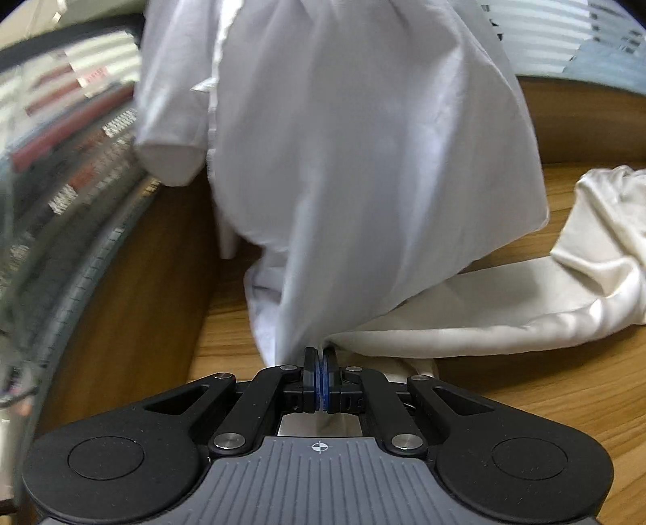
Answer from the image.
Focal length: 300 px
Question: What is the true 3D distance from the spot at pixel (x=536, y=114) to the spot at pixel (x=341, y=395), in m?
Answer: Straight line: 0.432 m.

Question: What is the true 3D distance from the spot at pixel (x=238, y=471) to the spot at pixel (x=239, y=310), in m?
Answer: Straight line: 0.299 m.

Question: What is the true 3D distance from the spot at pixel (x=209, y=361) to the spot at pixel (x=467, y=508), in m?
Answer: Straight line: 0.305 m.

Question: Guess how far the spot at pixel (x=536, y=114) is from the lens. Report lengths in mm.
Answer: Maybe 284 mm.

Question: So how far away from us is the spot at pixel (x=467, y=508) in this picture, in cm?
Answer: Around 4.0 cm.

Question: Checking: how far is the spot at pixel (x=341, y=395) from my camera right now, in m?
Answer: About 0.094 m.

